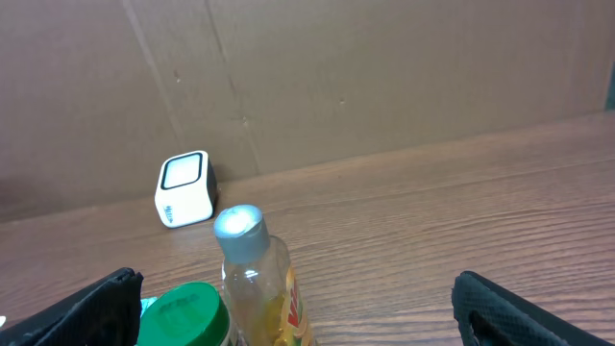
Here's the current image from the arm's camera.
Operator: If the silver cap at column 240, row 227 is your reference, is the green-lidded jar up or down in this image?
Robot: down
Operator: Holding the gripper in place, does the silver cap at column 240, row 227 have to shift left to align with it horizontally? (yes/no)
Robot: no
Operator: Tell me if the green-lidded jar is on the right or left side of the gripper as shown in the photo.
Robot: left
